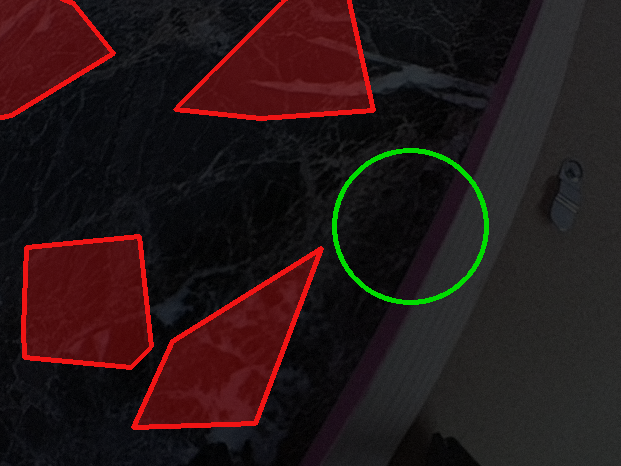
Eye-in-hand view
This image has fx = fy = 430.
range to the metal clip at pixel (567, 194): 104 millimeters.
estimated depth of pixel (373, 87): 120 millimeters.
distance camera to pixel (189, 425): 105 millimeters.
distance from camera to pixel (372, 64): 121 millimeters.
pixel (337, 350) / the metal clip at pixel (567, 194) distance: 77 millimeters.
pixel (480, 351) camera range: 99 millimeters.
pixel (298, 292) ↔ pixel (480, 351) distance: 50 millimeters.
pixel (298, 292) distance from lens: 111 millimeters.
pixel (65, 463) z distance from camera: 101 millimeters.
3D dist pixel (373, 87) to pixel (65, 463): 146 millimeters.
